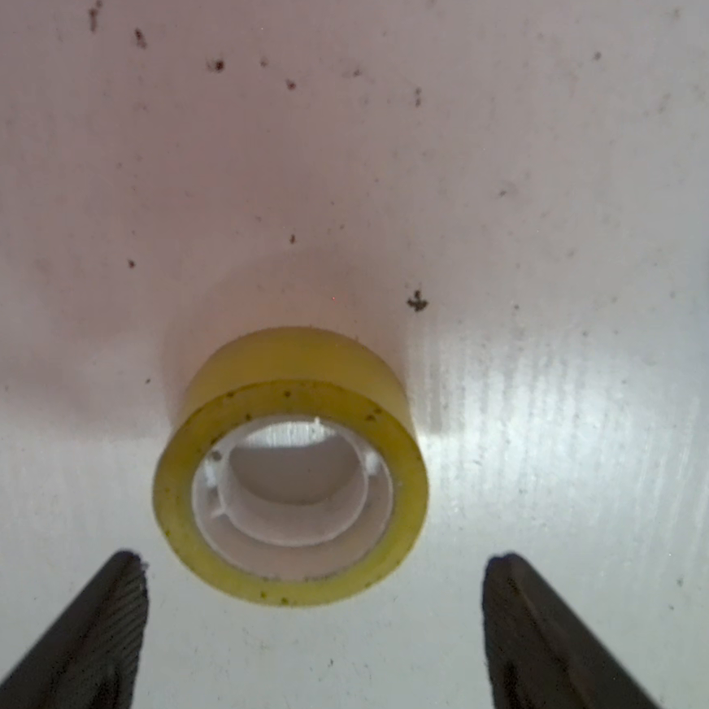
Would a ruler show the yellow-green translucent tape roll at (289, 485) as wider than 6 cm?
(1) Yes
(2) No
Answer: (2) No
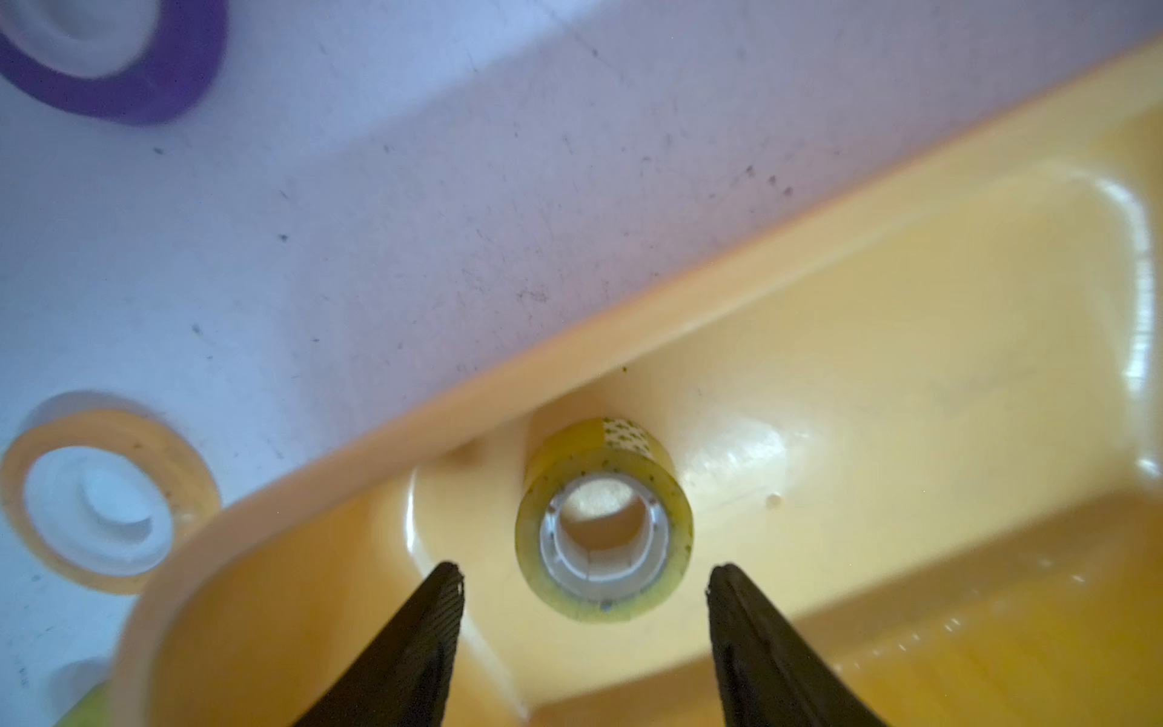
Would a ruler show the yellow tape roll at (607, 584) as wider than 3 cm?
(1) Yes
(2) No
Answer: (1) Yes
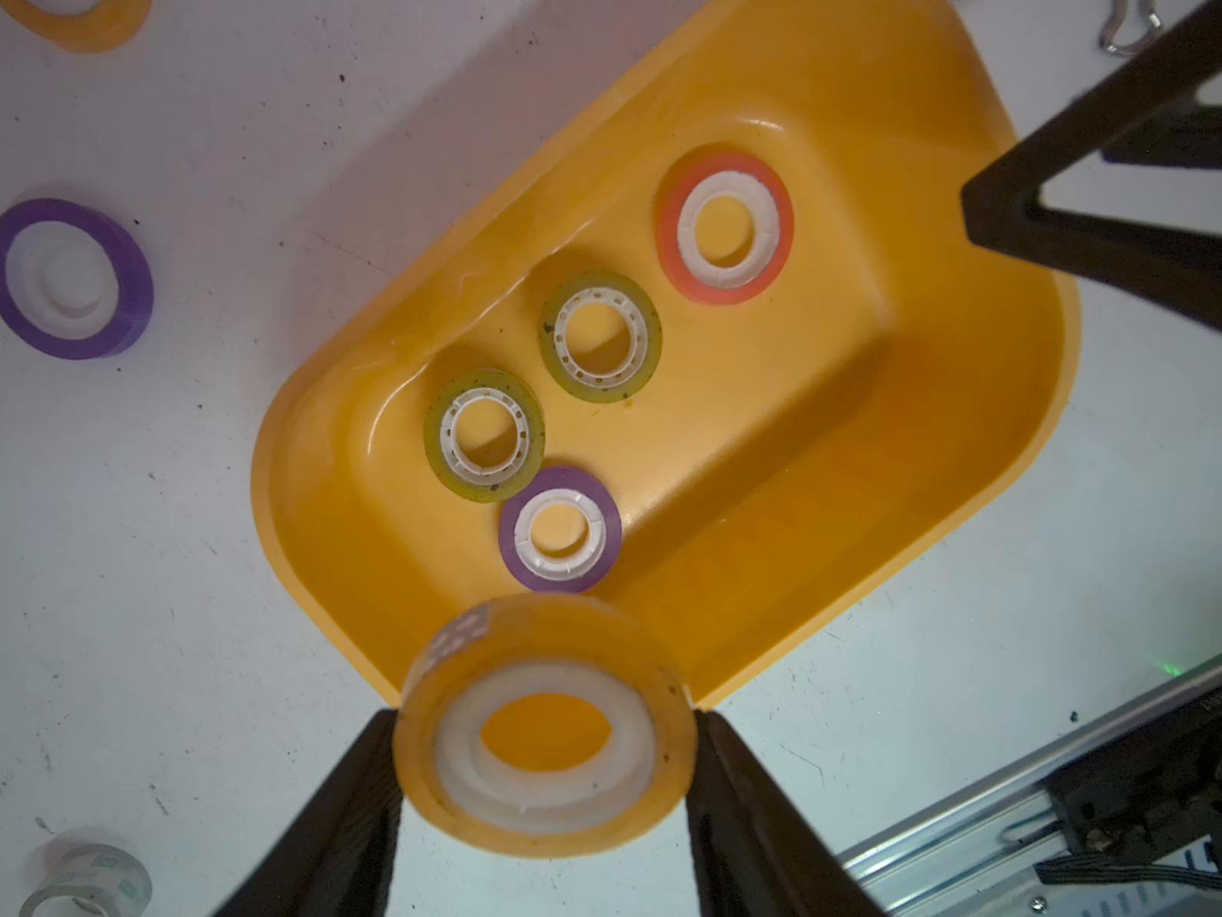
Would a ruler show the yellow roll at (542, 647) as wider than 3.1 cm?
(1) No
(2) Yes
Answer: (2) Yes
